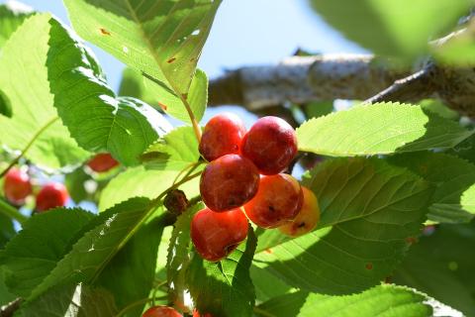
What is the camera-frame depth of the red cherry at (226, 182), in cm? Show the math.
Edge pixels: (199, 182), (259, 182)
True size across the view ≈ 2.1 cm
Apparent size = 259 - 199 = 60 px
Focal length ≈ 1120 px
Distance = focal length * true size / apparent size = 1120 * 2.1 / 60 = 39.2 cm
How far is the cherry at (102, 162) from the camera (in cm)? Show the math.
Edge pixels: (93, 170), (110, 153)
True size across the view ≈ 1.7 cm
Apparent size = sqrt((110 - 93)^2 + (170 - 153)^2) = 24 px
Distance = focal length * true size / apparent size = 1120 * 1.7 / 24 = 79.3 cm
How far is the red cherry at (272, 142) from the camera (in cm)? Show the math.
Edge pixels: (290, 124), (253, 163)
True size across the view ≈ 2.0 cm
Apparent size = sqrt((290 - 253)^2 + (163 - 124)^2) = 54 px
Distance = focal length * true size / apparent size = 1120 * 2.0 / 54 = 41.5 cm
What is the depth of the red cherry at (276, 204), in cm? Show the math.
Edge pixels: (243, 206), (301, 205)
True size across the view ≈ 2.1 cm
Apparent size = sqrt((301 - 243)^2 + (206 - 205)^2) = 58 px
Distance = focal length * true size / apparent size = 1120 * 2.1 / 58 = 40.6 cm
